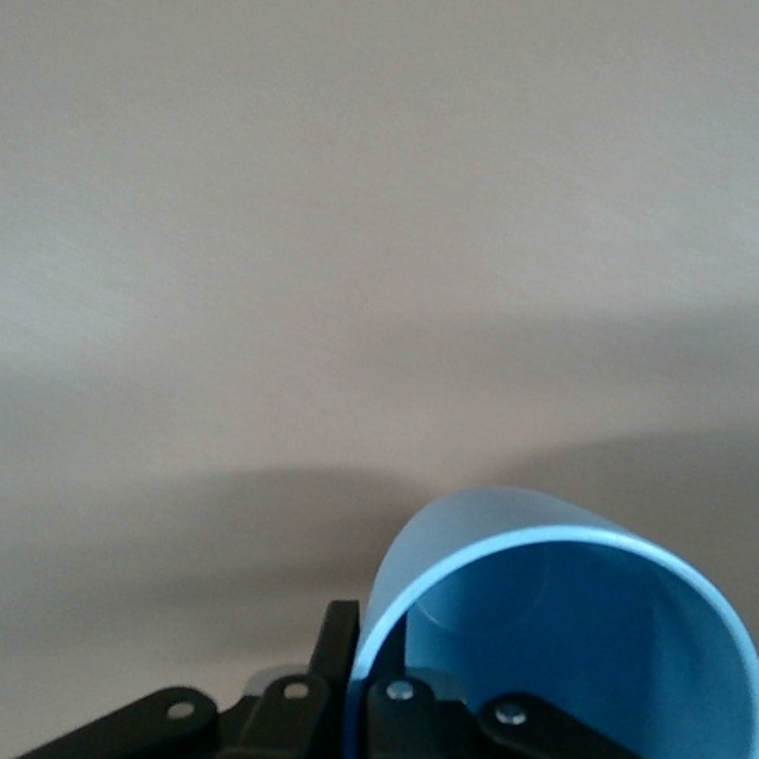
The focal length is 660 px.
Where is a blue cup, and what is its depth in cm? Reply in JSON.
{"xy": [524, 592], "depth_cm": 23.7}
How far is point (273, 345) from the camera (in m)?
0.254
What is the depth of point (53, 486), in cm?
25.6
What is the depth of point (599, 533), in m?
0.124
